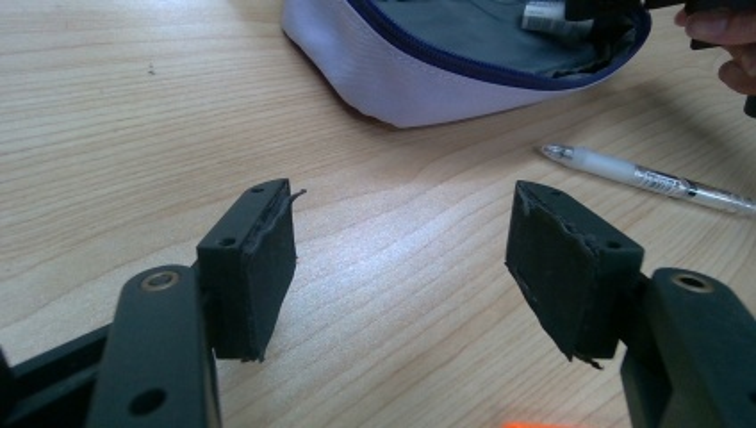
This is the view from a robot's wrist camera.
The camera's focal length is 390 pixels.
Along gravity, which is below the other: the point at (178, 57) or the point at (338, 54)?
the point at (178, 57)

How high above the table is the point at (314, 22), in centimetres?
approx. 2.0 centimeters

